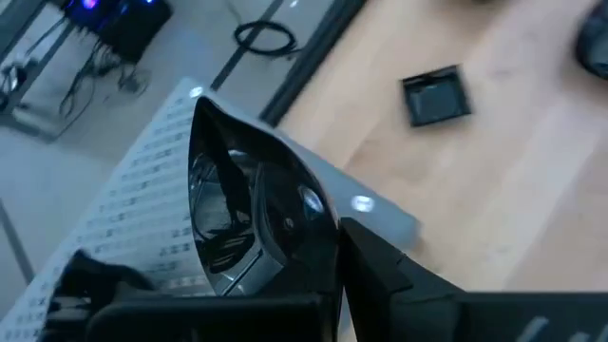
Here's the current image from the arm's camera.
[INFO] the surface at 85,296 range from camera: 202 millimeters.
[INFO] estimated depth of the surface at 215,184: 134 millimeters.
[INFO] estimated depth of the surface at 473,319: 35 millimeters.
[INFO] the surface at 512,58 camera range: 323 millimeters.
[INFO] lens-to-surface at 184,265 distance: 209 millimeters.
